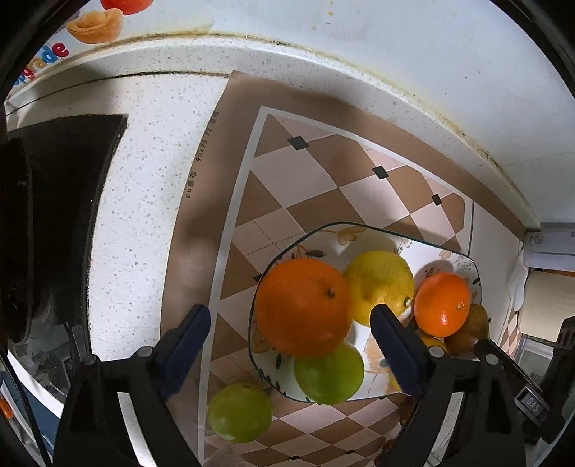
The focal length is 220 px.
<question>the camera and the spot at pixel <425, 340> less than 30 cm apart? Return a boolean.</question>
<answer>true</answer>
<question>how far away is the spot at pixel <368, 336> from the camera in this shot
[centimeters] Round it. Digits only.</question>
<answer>19</answer>
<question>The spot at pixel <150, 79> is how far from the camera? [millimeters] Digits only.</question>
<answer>150</answer>
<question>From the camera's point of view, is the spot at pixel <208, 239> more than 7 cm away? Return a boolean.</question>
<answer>true</answer>
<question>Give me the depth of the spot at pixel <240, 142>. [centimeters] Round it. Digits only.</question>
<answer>17</answer>
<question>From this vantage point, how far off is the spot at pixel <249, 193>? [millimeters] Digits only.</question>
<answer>173</answer>
